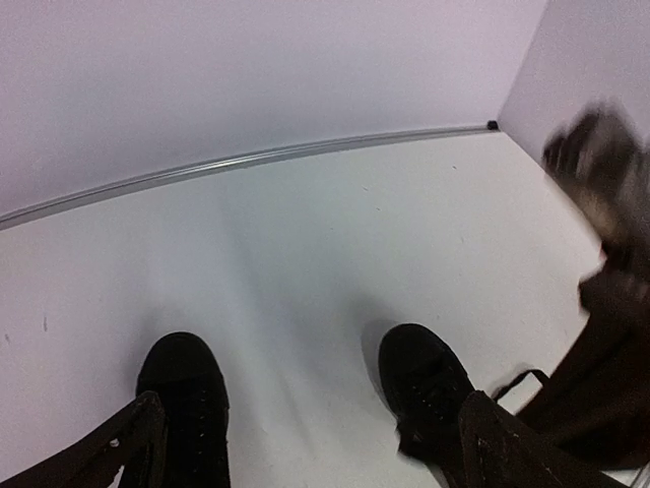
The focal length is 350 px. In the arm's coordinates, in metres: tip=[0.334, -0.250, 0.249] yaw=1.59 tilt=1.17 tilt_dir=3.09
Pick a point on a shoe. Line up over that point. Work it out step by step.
Shoe: pixel (425, 381)
Going straight down, the gripper lands at: (276, 463)
Gap right in the picture: about 0.133 m
Gap up in the picture: about 0.071 m
Picture right, in the arm's axes = (cos(yaw), sin(yaw)) = (cos(1.59), sin(1.59)) = (-0.019, 1.000)
Picture up, in the arm's axes = (-sin(yaw), cos(yaw)) = (-1.000, -0.019)
Move = gap right * picture right + gap up * picture up = 0.133 * (-0.019, 1.000) + 0.071 * (-1.000, -0.019) = (-0.074, 0.132) m
Goal = tip + move = (0.334, -0.250) + (-0.074, 0.132) = (0.260, -0.118) m
Length of the move = sqrt((-0.074)^2 + 0.132^2) = 0.151 m
Lined up already (within 0.02 m)? 0.151 >= 0.02, so no
